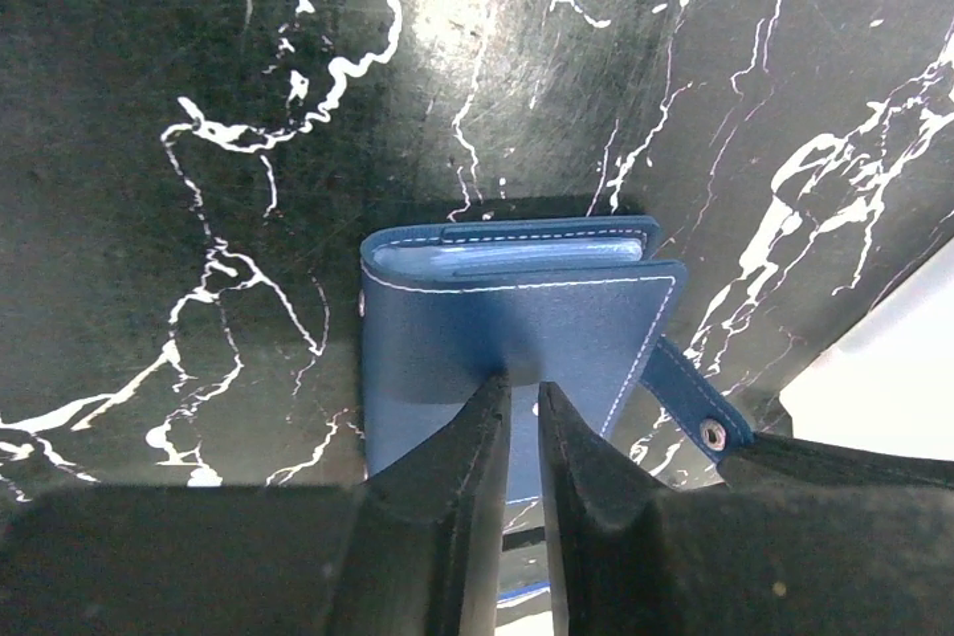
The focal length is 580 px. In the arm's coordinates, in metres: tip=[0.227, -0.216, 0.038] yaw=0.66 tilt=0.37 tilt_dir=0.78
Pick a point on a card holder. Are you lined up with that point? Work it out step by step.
Card holder: at (562, 321)
Where the gripper would land: (515, 378)
Offset right in the picture ≈ 0.012 m
Offset up in the picture ≈ 0.019 m
Picture right, in the arm's axes = (cos(yaw), sin(yaw)) = (cos(0.66), sin(0.66)) = (0.790, 0.613)
Picture up, in the arm's axes = (-sin(yaw), cos(yaw)) = (-0.613, 0.790)
Move = offset right × picture right + offset up × picture up = 0.012 × (0.790, 0.613) + 0.019 × (-0.613, 0.790) = (-0.002, 0.022) m
New position = tip + move = (0.227, -0.216) + (-0.002, 0.022) = (0.225, -0.194) m
Distance to move = √((-0.002)² + 0.022²) = 0.022 m
Lined up (within 0.02 m)? 0.022 ≥ 0.02, so no
